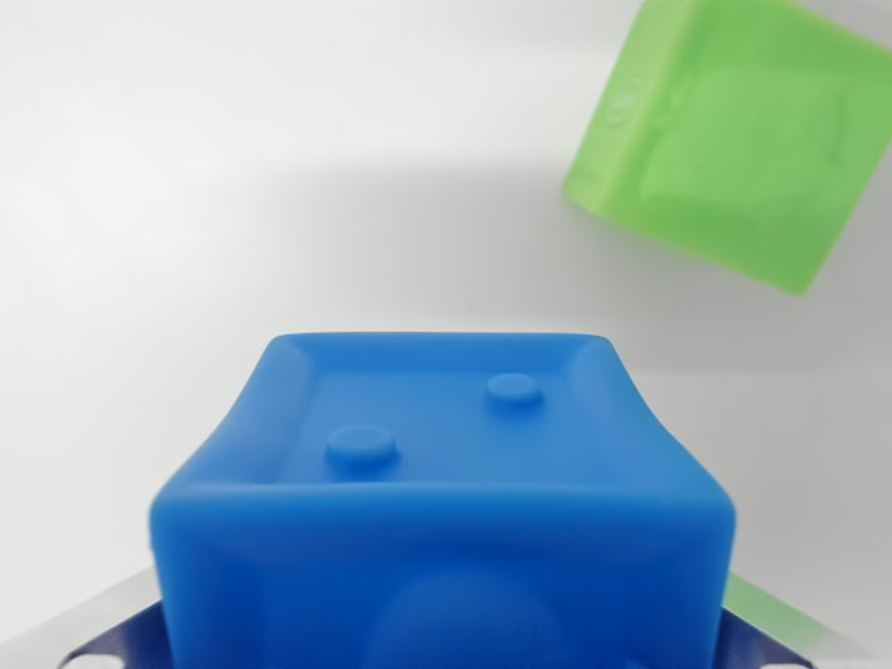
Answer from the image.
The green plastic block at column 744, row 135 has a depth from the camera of 15.2 cm.
